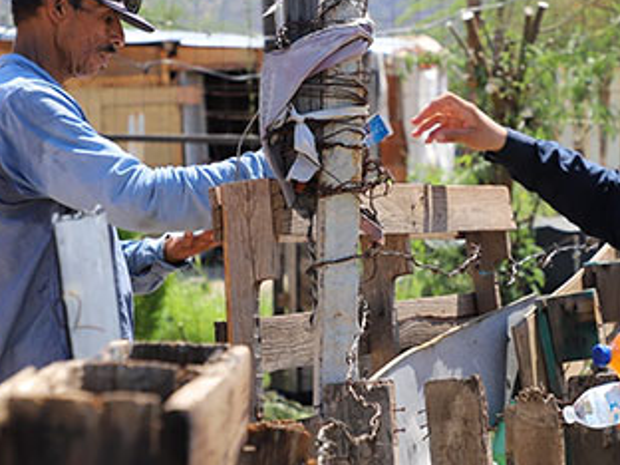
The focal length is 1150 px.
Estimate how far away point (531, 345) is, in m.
3.293
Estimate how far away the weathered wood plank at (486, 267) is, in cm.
367.2
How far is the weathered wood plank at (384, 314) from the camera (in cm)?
328.1
